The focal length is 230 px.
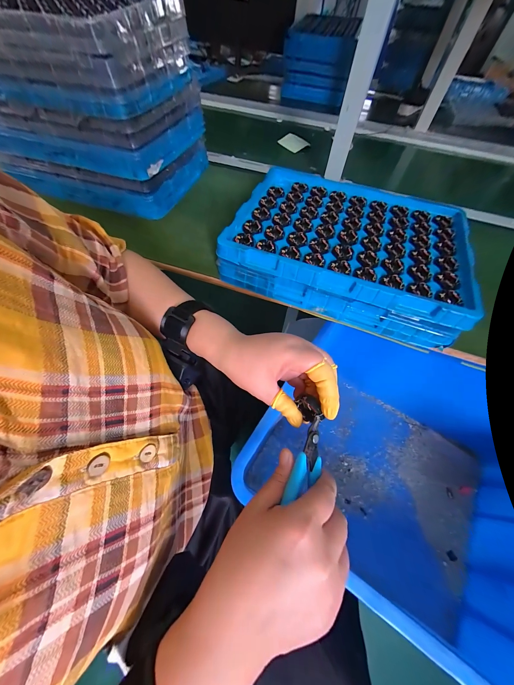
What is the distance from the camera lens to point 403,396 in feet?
2.537

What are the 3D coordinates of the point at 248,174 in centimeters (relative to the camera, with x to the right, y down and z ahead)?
(-2.1, -44.5, 61.3)

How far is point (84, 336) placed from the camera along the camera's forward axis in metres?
0.165

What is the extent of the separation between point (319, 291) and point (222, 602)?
33.1 cm

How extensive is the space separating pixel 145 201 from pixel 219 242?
9.36 inches

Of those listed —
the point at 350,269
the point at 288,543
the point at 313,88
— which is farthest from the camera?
the point at 313,88

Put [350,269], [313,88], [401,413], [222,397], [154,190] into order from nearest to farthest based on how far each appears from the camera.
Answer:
[350,269] < [222,397] < [154,190] < [401,413] < [313,88]

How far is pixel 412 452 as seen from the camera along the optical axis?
691 millimetres

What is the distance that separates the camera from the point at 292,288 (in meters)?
0.359

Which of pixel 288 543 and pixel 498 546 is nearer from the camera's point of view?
pixel 288 543

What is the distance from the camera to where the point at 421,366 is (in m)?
0.749

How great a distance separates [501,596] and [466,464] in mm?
272

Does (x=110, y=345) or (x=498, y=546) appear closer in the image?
(x=110, y=345)

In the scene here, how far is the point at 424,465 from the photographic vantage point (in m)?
0.673

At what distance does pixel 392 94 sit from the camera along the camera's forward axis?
1.116m

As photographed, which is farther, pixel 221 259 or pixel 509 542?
pixel 509 542

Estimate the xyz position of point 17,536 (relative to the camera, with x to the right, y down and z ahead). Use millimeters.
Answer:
(-117, 95, 113)

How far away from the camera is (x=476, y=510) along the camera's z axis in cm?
60.7

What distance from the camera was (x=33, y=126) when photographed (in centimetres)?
40.1

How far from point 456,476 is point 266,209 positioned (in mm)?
855

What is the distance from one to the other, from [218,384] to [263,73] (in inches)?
69.09

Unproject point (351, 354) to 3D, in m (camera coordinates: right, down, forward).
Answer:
(0.338, 0.045, 0.832)

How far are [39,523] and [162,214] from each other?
21.49 inches
